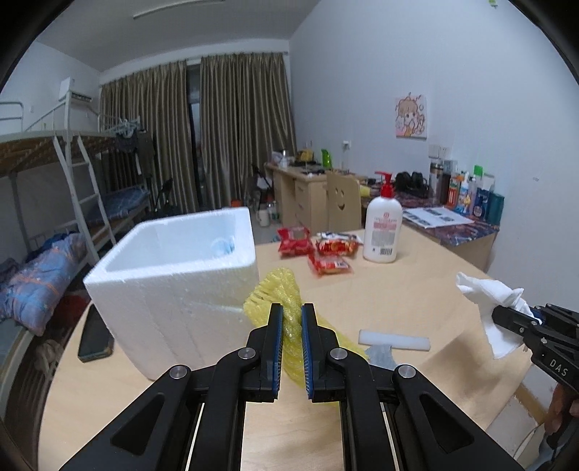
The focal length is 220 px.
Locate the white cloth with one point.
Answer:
(493, 292)

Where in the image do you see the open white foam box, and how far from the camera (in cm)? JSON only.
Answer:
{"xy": [181, 254], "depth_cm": 30.6}

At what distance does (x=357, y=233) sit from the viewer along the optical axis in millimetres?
631

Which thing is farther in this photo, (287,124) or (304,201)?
(287,124)

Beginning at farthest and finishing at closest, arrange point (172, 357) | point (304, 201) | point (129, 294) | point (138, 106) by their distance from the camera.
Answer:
1. point (138, 106)
2. point (304, 201)
3. point (172, 357)
4. point (129, 294)

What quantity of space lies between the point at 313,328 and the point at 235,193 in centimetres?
361.6

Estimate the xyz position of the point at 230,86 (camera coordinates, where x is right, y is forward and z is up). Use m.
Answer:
(-0.951, 2.685, 2.581)

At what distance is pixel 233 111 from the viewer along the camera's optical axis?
2892 mm

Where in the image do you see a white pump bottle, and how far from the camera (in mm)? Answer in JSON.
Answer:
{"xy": [381, 232], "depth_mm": 441}

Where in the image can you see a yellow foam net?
[279, 289]

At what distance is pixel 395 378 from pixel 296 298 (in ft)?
0.242

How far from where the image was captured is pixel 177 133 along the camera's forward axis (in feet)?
9.159

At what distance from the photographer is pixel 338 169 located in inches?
80.89

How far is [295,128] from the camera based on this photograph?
10.503 feet

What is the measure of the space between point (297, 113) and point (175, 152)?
2004 mm

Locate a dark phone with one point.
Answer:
(95, 337)

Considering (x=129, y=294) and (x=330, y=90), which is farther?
(x=330, y=90)

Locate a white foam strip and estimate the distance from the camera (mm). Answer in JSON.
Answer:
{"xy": [394, 340], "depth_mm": 269}

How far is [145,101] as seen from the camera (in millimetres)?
2354

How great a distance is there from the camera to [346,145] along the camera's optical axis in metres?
1.979

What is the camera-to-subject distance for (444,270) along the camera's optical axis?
430 millimetres

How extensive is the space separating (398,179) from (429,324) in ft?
3.647

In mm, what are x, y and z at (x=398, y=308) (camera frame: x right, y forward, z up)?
(182, 338, -96)
